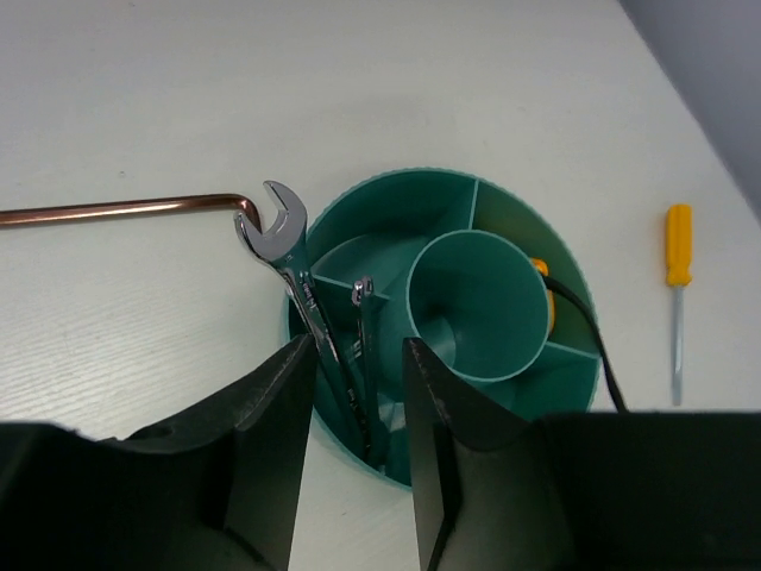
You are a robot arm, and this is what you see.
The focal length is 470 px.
- Lateral offset direction of the wrench @ (281, 246) relative to the TCP: left or right?
- left
- If the end effector travels 53 mm straight along where it's pointed, does it stop short of the wrench @ (281, 246)? (Y/N)
- N
- Side offset from my fingertips to the smaller orange screwdriver @ (680, 213) (millimetres)?
- right: 245 mm
- what's the forward distance to the smaller orange screwdriver @ (680, 213) from the fingertips along the tool axis
Give it in millimetres.
- 198 mm
